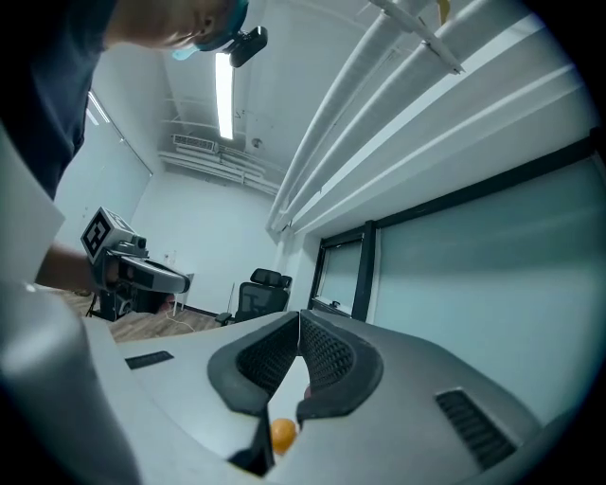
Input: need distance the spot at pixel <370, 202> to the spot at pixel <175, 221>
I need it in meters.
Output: 3.428 meters
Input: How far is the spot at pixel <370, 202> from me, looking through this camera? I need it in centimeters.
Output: 98.2 centimeters
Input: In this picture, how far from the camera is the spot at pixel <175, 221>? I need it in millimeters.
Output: 2373 millimeters
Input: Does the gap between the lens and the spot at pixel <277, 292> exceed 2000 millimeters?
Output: no
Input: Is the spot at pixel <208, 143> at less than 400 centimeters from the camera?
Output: yes
